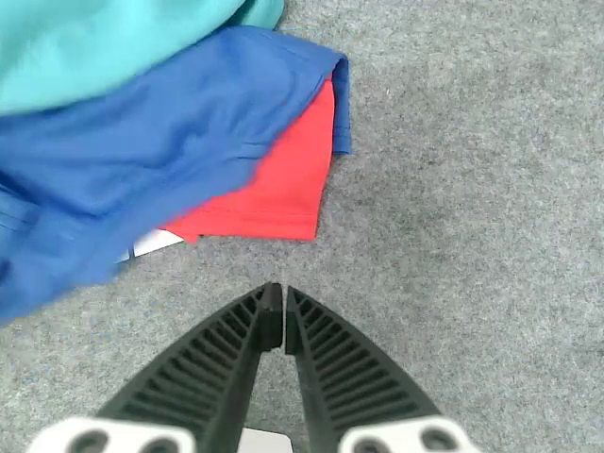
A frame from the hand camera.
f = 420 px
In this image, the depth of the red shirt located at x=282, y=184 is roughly 24.6 centimetres.
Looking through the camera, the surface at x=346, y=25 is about 28.7 centimetres away.
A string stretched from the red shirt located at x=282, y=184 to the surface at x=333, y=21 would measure 12.4 centimetres.
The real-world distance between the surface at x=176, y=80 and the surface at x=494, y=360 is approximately 24.7 centimetres.
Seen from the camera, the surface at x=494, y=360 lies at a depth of 25.9 centimetres.
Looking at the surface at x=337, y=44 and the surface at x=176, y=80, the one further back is the surface at x=337, y=44.
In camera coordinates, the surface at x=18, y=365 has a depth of 23.8 centimetres.
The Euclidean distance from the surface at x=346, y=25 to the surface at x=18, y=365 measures 28.8 centimetres.
